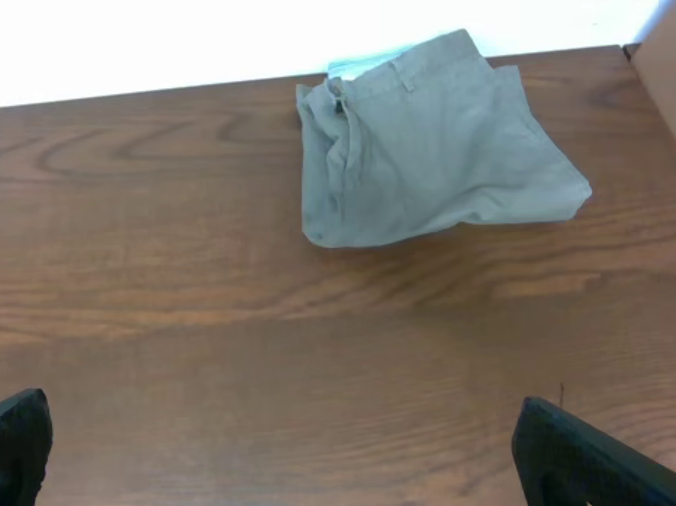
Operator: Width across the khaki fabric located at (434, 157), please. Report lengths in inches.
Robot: 10.8in
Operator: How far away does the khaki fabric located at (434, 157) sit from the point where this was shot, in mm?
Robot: 538mm
